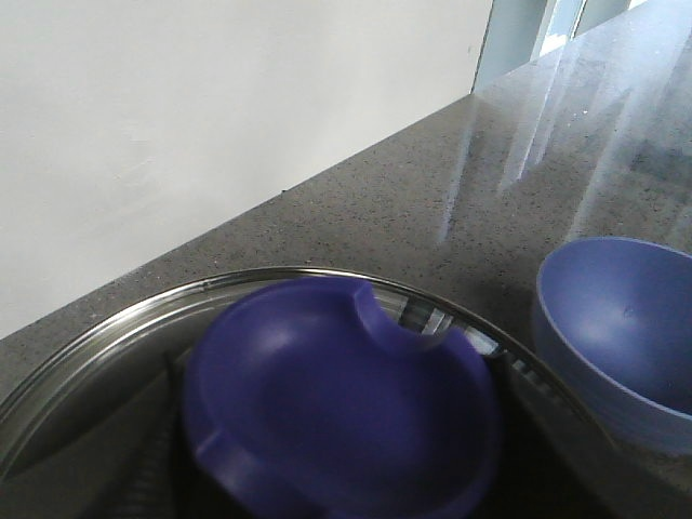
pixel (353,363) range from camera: 10.1 centimeters
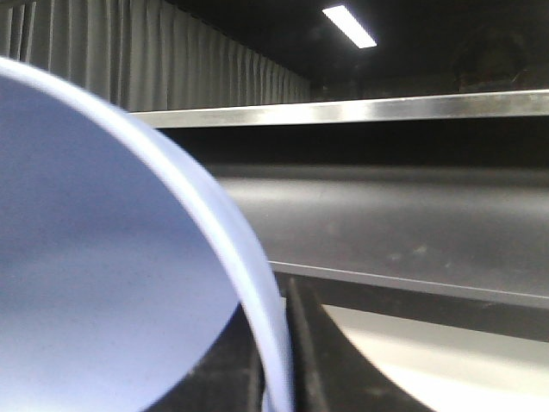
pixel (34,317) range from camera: 15.3 centimeters
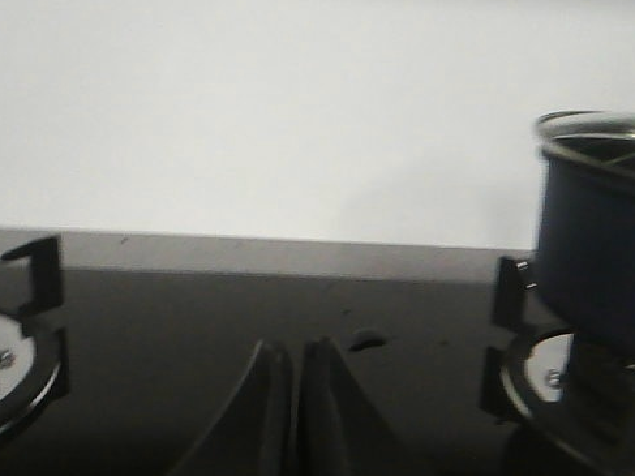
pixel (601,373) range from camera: 35.7 centimeters
